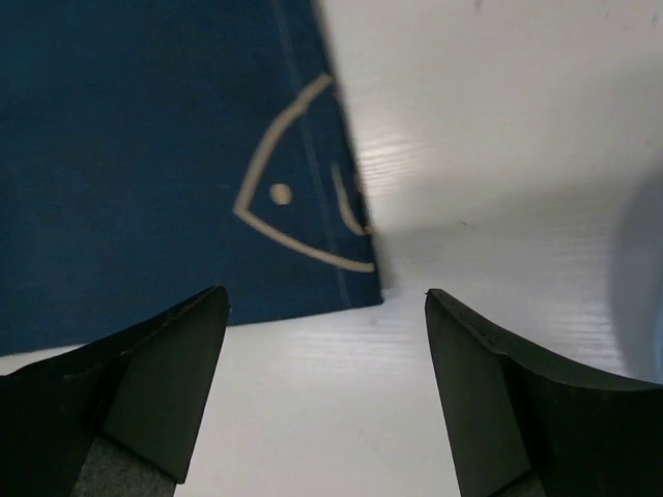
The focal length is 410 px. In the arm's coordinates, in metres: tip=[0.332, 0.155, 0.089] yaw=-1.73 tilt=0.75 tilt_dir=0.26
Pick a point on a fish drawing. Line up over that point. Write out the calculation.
Fish drawing: at (295, 207)
Going straight down, the gripper lands at: (373, 261)
Gap right in the picture ≈ -0.042 m
Gap up in the picture ≈ 0.026 m
Picture right, in the arm's axes = (cos(yaw), sin(yaw)) = (cos(-1.73), sin(-1.73)) = (-0.159, -0.987)
Picture up, in the arm's axes = (-sin(yaw), cos(yaw)) = (0.987, -0.159)
Move = gap right × picture right + gap up × picture up = -0.042 × (-0.159, -0.987) + 0.026 × (0.987, -0.159) = (0.032, 0.037) m
Goal = tip + move = (0.332, 0.155) + (0.032, 0.037) = (0.364, 0.192) m
Length of the move = √(0.032² + 0.037²) = 0.049 m
Lined up before moving (within 0.02 m)? 0.049 ≥ 0.02, so no
